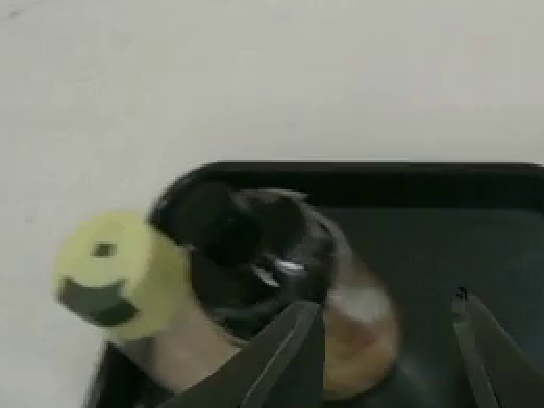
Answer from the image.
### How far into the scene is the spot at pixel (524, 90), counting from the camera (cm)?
Roughly 43.6 centimeters from the viewpoint.

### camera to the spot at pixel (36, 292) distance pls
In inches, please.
19.8 inches.

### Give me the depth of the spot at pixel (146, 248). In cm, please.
Maybe 34.3 centimeters.

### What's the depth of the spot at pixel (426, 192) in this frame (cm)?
Its depth is about 41.8 centimeters.

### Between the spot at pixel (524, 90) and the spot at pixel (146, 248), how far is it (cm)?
The distance is about 22.4 centimeters.

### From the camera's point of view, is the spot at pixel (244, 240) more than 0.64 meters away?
nope

